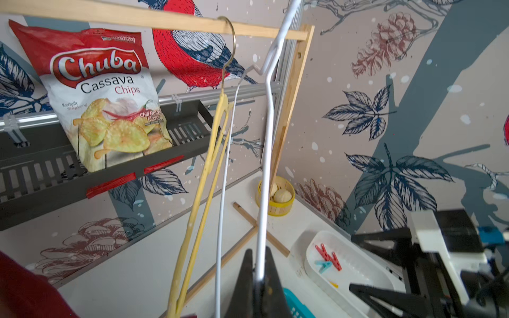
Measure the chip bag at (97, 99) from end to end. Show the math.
Real span ≈ 23.2 cm
Opposite edges: (76, 32), (117, 163)
Span in pixels = √((117 − 76)² + (163 − 32)²) = 137 px
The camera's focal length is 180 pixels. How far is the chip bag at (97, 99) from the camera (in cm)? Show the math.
Depth = focal length × real span / span in pixels = 180 × 23.2 / 137 = 30.5 cm
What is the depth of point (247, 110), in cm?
76.0
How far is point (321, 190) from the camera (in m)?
0.804
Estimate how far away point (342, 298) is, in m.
0.490
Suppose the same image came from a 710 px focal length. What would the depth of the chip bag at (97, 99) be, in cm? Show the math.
Depth = focal length × real span / span in pixels = 710 × 23.2 / 137 = 120.2 cm
